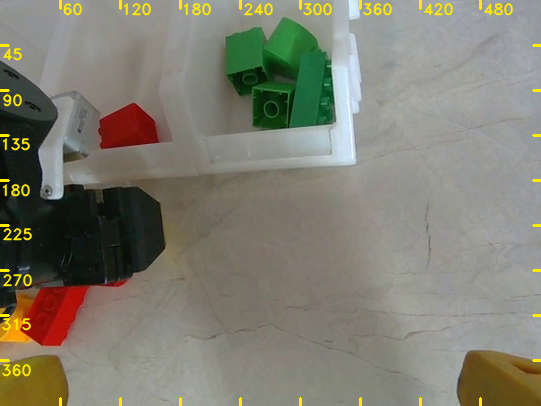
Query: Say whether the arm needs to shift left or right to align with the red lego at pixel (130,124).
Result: left
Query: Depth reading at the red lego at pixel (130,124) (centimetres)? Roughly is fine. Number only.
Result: 34
